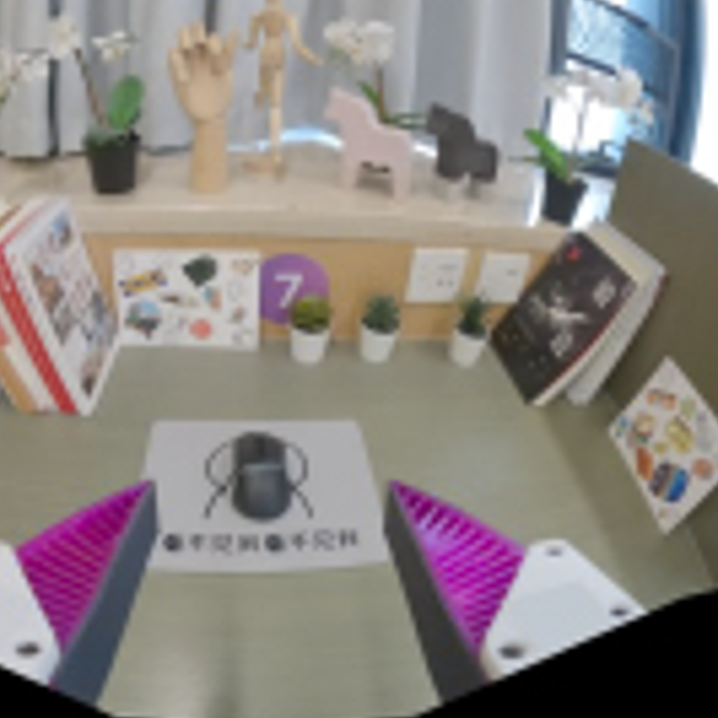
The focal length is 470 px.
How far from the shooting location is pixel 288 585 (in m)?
0.413

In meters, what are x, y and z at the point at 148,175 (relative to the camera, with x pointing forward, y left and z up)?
(0.656, 0.328, 0.291)

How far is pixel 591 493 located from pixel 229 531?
1.483 ft

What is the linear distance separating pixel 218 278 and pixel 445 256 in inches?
12.91

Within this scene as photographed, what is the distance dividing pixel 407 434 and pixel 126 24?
0.896 metres

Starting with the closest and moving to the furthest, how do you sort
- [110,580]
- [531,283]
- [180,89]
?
1. [110,580]
2. [180,89]
3. [531,283]

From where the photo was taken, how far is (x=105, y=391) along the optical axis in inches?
22.02

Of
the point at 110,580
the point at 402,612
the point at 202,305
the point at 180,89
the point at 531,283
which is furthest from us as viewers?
the point at 531,283

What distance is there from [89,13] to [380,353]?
2.662 feet

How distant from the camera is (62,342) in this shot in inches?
18.25

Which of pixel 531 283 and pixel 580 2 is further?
pixel 580 2

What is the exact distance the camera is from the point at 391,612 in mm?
406

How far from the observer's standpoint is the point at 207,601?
0.381m

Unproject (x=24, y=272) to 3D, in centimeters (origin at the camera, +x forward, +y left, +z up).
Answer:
(39.1, 34.0, 8.3)

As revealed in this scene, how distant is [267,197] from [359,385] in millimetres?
293

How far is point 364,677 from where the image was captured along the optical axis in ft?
1.143

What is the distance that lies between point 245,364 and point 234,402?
78mm

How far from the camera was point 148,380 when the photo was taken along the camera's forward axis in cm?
59.4

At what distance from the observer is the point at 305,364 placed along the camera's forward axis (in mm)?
675

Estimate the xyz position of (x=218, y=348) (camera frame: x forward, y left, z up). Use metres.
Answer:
(0.674, 0.205, 0.014)

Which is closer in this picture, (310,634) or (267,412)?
(310,634)

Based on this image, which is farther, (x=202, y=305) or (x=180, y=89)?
(x=202, y=305)

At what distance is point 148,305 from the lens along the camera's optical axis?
61.8 centimetres
